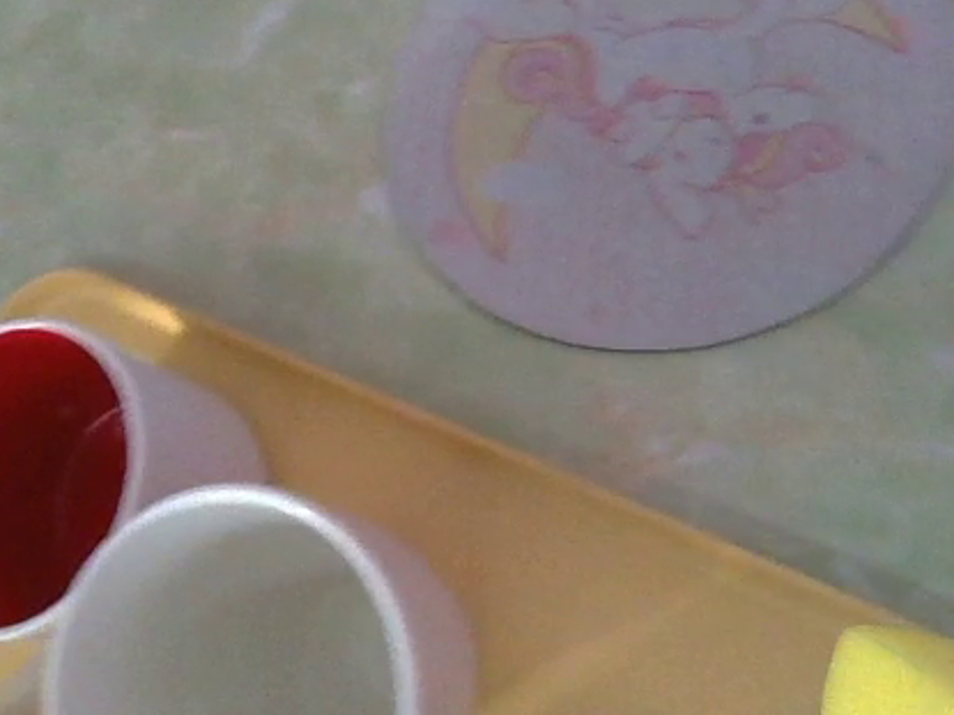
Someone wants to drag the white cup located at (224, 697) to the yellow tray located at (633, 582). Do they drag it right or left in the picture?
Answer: right
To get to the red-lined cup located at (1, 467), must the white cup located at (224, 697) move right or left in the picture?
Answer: left
